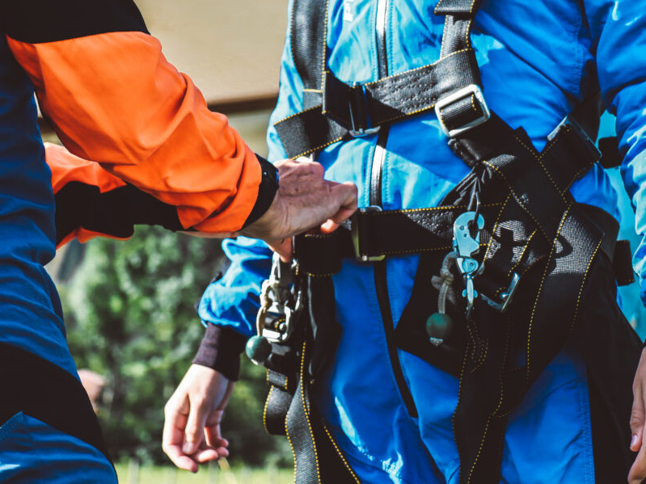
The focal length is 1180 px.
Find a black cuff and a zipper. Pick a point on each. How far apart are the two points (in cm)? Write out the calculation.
Black cuff: at (264, 190), depth ≈ 125.8 cm
Zipper: at (384, 277), depth ≈ 131.3 cm
Gap in the image plane ≈ 16.3 cm
Depth gap = 131.3 - 125.8 = 5.5 cm
Straight-line distance = √(gap in the image plane² + depth gap²) = √(16.3² + 5.5²) = 17.2 cm
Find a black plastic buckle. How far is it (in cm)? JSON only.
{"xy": [363, 234], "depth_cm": 130.0}
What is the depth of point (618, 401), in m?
1.214
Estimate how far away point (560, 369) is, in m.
1.248
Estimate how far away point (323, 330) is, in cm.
134.0
